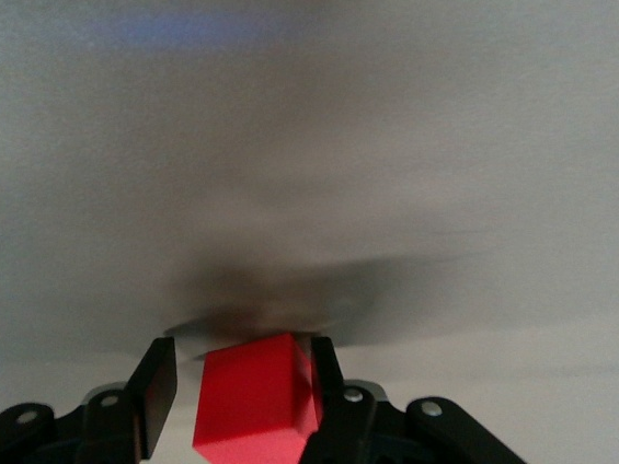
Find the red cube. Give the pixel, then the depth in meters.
<252, 397>, 0.13 m
